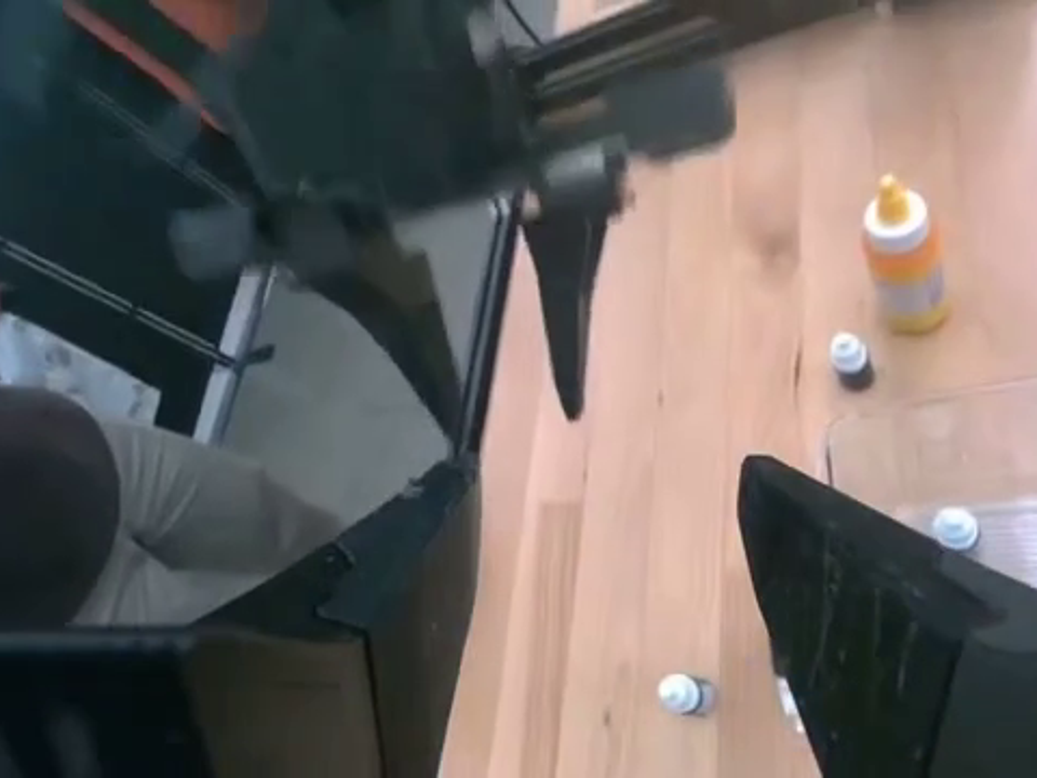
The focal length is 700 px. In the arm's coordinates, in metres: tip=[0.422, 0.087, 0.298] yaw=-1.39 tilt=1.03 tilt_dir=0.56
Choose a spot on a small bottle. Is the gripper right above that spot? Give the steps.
Small bottle: at (899, 234)
Spot straight below the gripper: (891, 716)
Offset right in the picture ≈ 0.064 m
Offset up in the picture ≈ 0.192 m
Picture right, in the arm's axes = (cos(yaw), sin(yaw)) = (cos(-1.39), sin(-1.39)) = (0.180, -0.984)
Picture up, in the arm's axes = (-sin(yaw), cos(yaw)) = (0.984, 0.180)
Move = offset right * picture right + offset up * picture up = 0.064 * (0.180, -0.984) + 0.192 * (0.984, 0.180) = (0.200, -0.028) m
Target = tip + move = (0.422, 0.087) + (0.200, -0.028) = (0.622, 0.059) m
Distance to move = sqrt(0.200^2 + (-0.028)^2) = 0.202 m
Lined up (within 0.02 m)? 0.202 >= 0.02, so no
